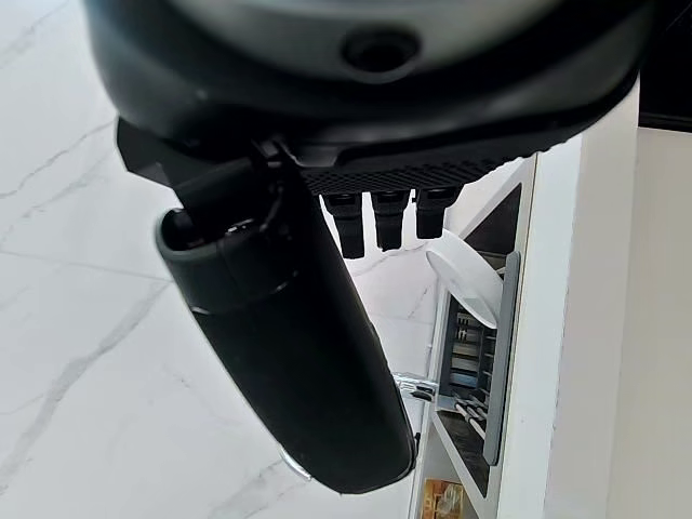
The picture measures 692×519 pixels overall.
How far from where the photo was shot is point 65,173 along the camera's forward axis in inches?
33.80

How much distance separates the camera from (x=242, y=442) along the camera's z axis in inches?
28.84

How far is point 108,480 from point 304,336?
0.972m

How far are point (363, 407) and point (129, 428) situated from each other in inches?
35.47

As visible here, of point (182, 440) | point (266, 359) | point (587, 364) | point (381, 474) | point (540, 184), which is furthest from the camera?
point (182, 440)

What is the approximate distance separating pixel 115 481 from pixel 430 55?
3.316 feet

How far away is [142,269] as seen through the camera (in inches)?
31.54

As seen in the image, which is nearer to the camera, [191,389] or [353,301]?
[353,301]

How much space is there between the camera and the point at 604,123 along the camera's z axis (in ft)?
0.816

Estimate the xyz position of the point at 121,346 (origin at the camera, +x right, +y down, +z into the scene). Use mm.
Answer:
(-537, 182, 775)

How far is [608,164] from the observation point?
0.801 feet

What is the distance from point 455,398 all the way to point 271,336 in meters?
0.598

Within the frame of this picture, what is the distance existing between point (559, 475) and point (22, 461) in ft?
3.618

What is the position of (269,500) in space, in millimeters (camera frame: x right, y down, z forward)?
(-169, 506, 716)

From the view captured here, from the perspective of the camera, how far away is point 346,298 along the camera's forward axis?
0.240 feet

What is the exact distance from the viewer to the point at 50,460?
746 millimetres

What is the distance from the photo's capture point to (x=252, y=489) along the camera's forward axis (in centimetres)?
72.0

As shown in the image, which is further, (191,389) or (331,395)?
(191,389)

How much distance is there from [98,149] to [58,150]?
12.0 centimetres

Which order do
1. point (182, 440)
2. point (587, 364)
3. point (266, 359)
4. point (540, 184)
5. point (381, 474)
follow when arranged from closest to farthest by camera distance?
point (266, 359)
point (381, 474)
point (587, 364)
point (540, 184)
point (182, 440)

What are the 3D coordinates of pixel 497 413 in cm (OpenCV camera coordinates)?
(13.8, 13.0, 29.5)

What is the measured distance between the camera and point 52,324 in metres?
0.794

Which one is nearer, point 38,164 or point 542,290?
point 542,290
